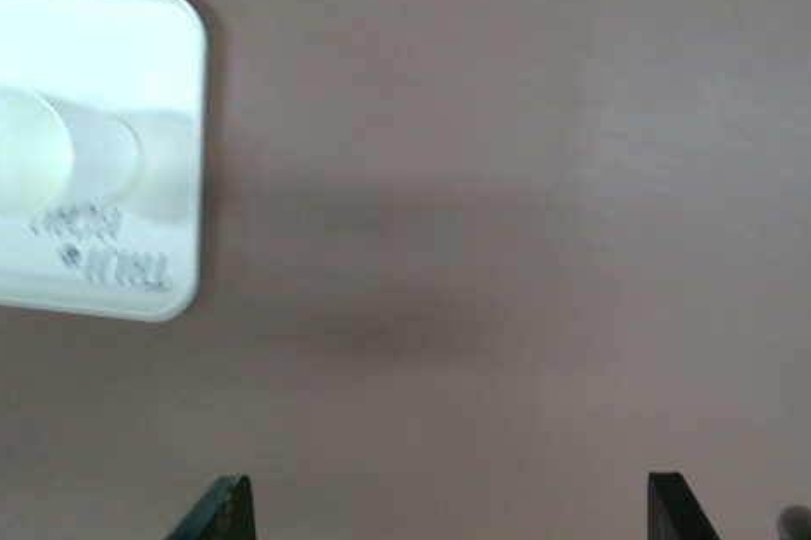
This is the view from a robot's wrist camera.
From the camera's view, which way, left or right, would the gripper need to slide to meet the cup?
Answer: left
Should a hand pushing the cup toward the gripper rest on its right side, camera's view?
Answer: no
If the camera rolled a full turn around its lens axis, which side of the image would the tray located at (126, 47) be on, left or right?
Answer: left
